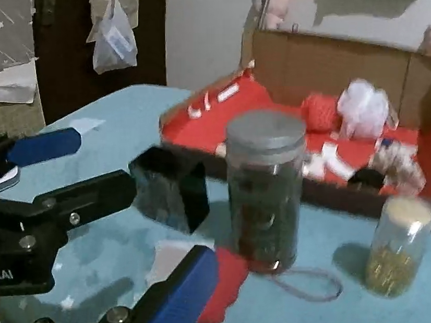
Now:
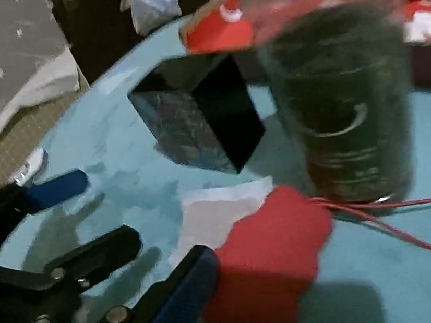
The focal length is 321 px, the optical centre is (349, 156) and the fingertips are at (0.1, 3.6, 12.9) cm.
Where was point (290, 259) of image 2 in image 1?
[222, 288]
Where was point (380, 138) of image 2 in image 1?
[280, 233]
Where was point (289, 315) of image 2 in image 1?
[219, 317]
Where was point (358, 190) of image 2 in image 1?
[263, 257]
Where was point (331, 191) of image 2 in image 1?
[248, 255]
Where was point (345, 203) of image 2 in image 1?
[256, 263]
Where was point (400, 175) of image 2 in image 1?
[288, 253]
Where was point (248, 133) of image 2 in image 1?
[200, 209]
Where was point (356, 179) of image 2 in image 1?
[264, 252]
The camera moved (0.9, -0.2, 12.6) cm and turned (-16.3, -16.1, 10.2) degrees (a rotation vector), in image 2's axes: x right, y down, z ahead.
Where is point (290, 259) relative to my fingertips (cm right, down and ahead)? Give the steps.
In image 1: (222, 288)
Lens distortion: too large to triangulate
Estimated depth ≈ 12.3 cm
Right of the camera ≈ -2.3 cm
Down from the camera ≈ 4.2 cm
From the fingertips = (right, down, depth) - fingertips = (-2.3, 4.2, 12.3) - (0.1, 3.6, 12.9) = (-2.4, 0.6, -0.6) cm
Between the fingers? maybe
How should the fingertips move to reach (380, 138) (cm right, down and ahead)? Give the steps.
In image 1: (280, 233)
Lens distortion: small
With the camera's turn undone = (280, 233) rotated by (16.3, 16.1, -10.2) degrees = (378, 142)
Disparity in y = 142 - 138 = 4 px, too small to triangulate
Estimated depth ≈ 12.1 cm
Right of the camera = (x - centre x) × depth / focal length = (380 - 349) × 12.1 / 321 = 1.2 cm
Down from the camera = (y - centre y) × depth / focal length = (138 - 156) × 12.1 / 321 = -0.7 cm
From the fingertips = (right, down, depth) - fingertips = (1.2, -0.7, 12.1) - (0.1, 3.6, 12.9) = (1.1, -4.3, -0.8) cm
Between the fingers? no
